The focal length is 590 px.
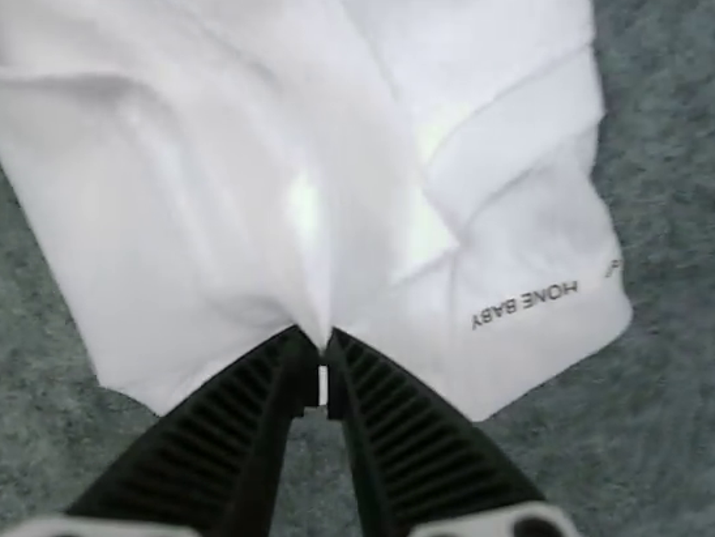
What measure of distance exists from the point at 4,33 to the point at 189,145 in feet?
0.14

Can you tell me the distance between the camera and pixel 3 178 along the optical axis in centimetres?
14.9

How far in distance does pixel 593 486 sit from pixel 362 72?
0.16 meters

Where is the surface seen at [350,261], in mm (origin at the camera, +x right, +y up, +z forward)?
(-2, 2, 141)

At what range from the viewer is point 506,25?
0.12 metres

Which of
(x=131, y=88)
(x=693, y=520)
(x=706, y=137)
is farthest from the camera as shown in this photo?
(x=693, y=520)

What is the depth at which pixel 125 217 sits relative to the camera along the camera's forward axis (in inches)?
5.50

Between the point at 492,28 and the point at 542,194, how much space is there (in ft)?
0.13

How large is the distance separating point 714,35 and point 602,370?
98mm

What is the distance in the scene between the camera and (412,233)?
0.14 metres

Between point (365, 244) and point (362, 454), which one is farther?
point (365, 244)

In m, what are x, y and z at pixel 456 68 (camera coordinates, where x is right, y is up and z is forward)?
(0.022, 0.044, 0.129)

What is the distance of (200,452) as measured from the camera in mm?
93

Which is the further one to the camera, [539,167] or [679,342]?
[679,342]

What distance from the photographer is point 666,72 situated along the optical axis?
14.5 cm

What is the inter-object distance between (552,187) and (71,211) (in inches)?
4.42

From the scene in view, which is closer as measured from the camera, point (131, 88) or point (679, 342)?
point (131, 88)

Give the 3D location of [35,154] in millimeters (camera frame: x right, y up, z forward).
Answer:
(-72, 26, 134)

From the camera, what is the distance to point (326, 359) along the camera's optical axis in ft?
0.42

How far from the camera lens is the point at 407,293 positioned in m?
0.15

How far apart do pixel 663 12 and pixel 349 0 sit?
75 mm

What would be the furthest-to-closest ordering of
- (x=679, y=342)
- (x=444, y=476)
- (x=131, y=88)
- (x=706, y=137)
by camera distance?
(x=679, y=342) → (x=706, y=137) → (x=131, y=88) → (x=444, y=476)

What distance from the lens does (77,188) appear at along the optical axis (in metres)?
0.14
